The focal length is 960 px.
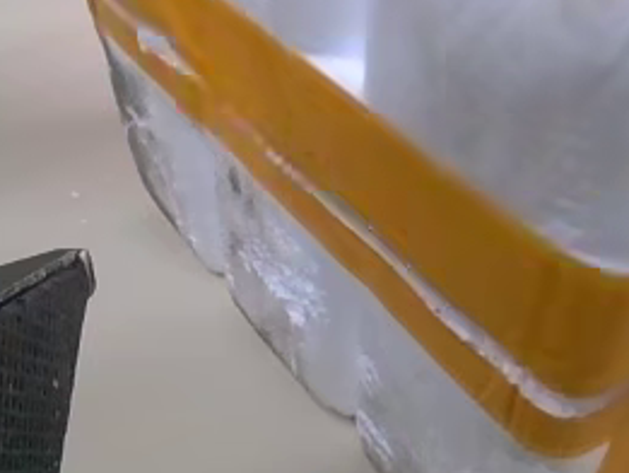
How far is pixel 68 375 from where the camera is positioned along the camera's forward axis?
0.311 ft

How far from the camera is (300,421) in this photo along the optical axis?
32.3 cm

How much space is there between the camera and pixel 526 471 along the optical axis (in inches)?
8.38

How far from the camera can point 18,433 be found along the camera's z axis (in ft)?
0.261

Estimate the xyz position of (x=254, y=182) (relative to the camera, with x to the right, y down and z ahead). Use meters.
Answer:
(-0.017, -0.015, 0.265)

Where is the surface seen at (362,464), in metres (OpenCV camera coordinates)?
(0.016, 0.074, 0.311)

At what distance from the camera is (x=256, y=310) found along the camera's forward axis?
33.0cm

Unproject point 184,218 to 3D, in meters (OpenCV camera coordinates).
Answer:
(-0.048, -0.007, 0.355)

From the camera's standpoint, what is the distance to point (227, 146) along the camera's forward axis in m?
0.270

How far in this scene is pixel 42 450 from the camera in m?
0.086

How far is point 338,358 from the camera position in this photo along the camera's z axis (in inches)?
11.28

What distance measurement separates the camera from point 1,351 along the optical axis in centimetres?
7.6
